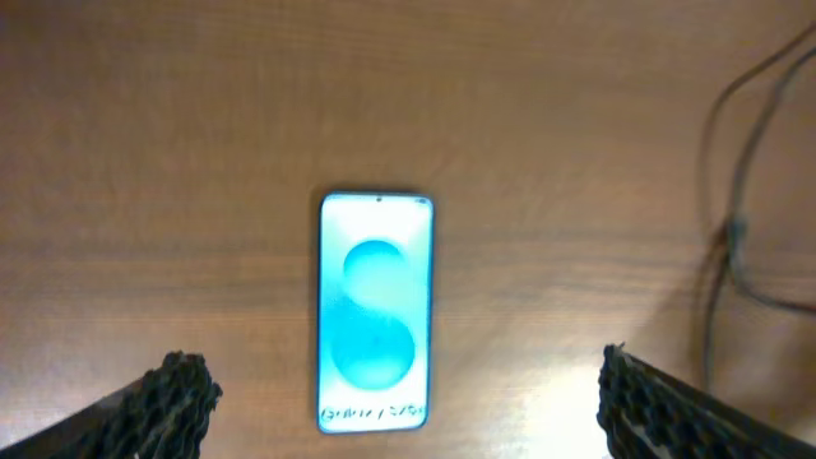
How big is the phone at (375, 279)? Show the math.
Real span: about 16.1 cm
Endpoints: (373, 429), (377, 192)
Apparent span = sqrt((377 - 373)^2 + (429 - 192)^2) = 237 px
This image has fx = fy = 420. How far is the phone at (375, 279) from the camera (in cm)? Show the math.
Depth = focal length * real span / apparent span = 420 * 16.1 / 237 = 28.5 cm
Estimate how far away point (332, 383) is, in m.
0.273
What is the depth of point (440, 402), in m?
0.296
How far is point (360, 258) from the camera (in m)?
0.276
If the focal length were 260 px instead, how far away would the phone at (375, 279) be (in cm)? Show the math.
Depth = focal length * real span / apparent span = 260 * 16.1 / 237 = 17.7 cm
